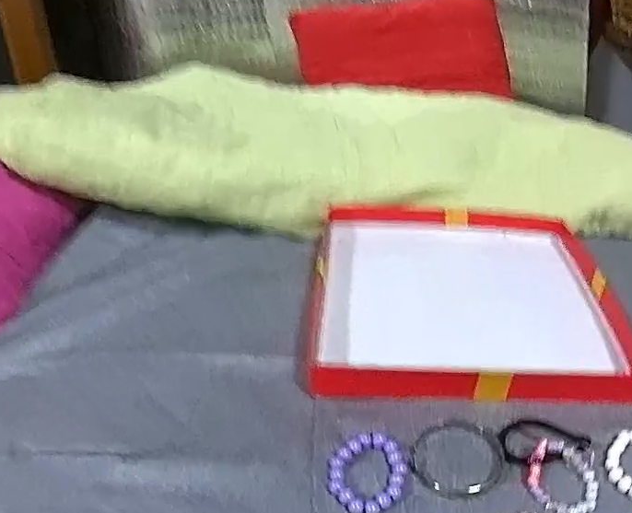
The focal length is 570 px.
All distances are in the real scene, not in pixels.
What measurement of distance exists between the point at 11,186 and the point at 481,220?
52.8cm

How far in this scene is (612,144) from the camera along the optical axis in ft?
2.175

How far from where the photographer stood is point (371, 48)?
3.480ft

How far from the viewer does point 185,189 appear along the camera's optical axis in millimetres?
592

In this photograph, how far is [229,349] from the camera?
0.458m

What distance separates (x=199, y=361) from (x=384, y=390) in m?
0.152

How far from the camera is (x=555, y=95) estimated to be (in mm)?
1127

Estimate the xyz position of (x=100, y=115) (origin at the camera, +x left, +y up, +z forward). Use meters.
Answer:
(0.233, 0.170, 0.600)

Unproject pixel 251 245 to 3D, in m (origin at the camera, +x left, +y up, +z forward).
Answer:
(0.070, 0.012, 0.614)

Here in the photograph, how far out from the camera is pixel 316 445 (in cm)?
36.3

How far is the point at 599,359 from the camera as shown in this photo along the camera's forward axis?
16.82 inches

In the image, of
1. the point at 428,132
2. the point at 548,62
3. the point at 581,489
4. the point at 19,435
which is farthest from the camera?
the point at 548,62

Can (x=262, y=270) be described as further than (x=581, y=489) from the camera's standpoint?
Yes

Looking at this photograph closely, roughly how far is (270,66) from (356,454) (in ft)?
3.211

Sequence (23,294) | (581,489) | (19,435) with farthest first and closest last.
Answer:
1. (23,294)
2. (19,435)
3. (581,489)

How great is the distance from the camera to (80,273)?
582 mm

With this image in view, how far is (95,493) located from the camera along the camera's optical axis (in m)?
0.325

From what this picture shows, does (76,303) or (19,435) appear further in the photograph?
(76,303)

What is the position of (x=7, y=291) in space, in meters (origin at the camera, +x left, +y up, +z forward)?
(0.321, -0.025, 0.533)

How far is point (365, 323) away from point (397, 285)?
6.9 cm

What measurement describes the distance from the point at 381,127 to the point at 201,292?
0.304 metres

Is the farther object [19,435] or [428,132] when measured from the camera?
[428,132]

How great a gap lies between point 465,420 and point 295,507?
14.0 cm
